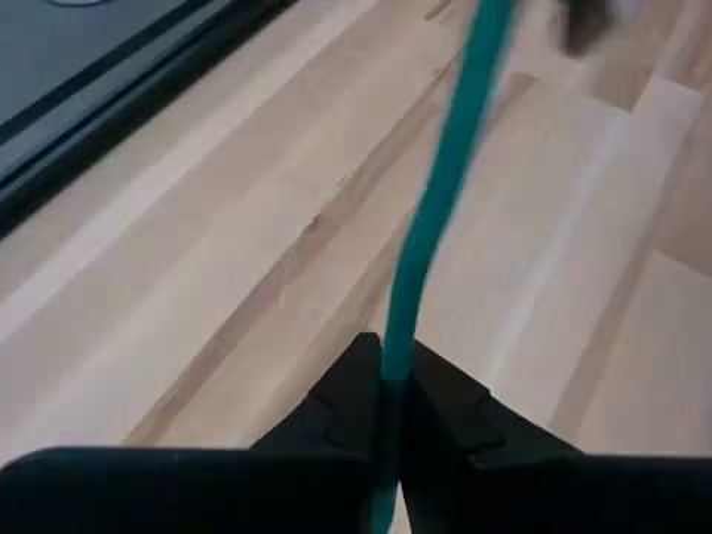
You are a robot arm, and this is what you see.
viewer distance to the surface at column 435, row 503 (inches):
2.7
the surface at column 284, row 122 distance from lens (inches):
12.9
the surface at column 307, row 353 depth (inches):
9.7
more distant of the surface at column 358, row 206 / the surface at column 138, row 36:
surface at column 138, row 36
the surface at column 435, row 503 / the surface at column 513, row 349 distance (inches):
7.9
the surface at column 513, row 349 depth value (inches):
10.1
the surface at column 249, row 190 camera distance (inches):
11.7
